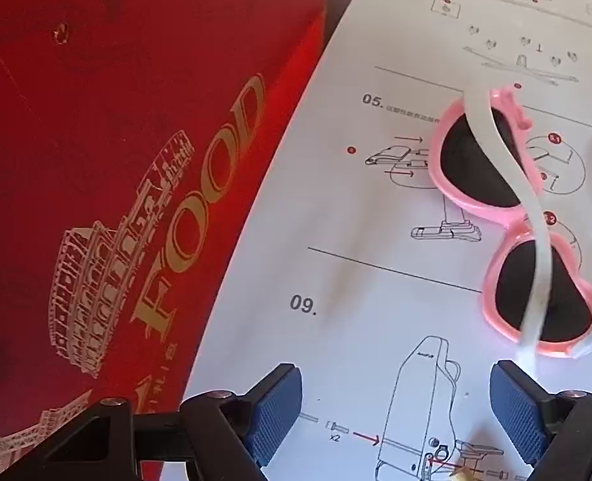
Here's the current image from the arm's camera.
distance the instruction sheet at (573,32) and pixel (445,372)
Use a full sentence.

As the crow flies, the instruction sheet at (573,32) to pixel (445,372) is 230mm.

Compute the depth of the instruction sheet at (573,32) in camera coordinates. Use a full sentence.

The photo places the instruction sheet at (573,32) at a depth of 249mm.

What's the depth of pixel (474,213) in this frame? Tell me briefly.

The range from the camera to pixel (474,213) is 193mm.

Give me the depth of pixel (445,372). Tell me briefly.

The camera's distance to pixel (445,372) comes out to 173mm.

Is the camera more than 310mm away from pixel (243,228)?

nope

